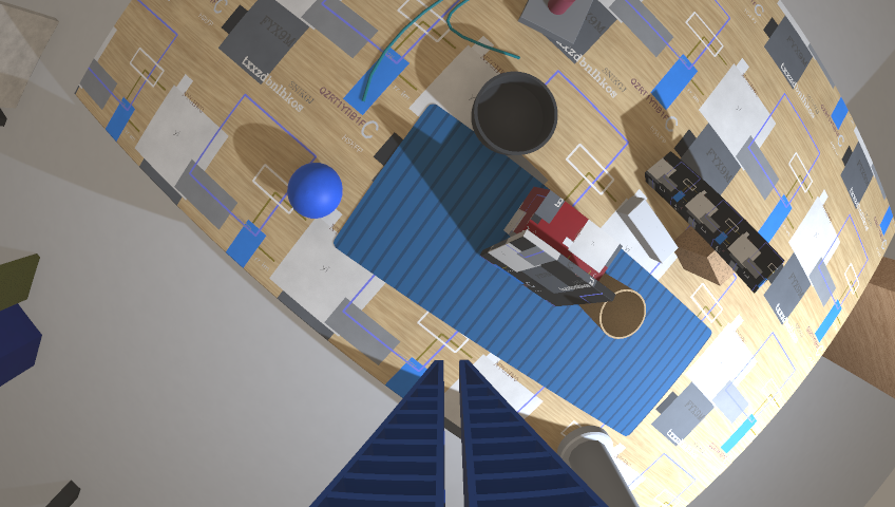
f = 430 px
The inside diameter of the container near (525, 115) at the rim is 9 cm.
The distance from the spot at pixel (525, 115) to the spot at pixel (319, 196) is 27 cm.
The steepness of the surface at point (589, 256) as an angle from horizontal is 0°.
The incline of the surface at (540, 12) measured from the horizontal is 0°.
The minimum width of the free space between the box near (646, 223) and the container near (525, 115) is 14 cm.
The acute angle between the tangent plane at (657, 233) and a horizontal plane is 0°.
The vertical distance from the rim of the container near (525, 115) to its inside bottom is 5 cm.
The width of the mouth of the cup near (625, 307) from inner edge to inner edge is 6 cm.
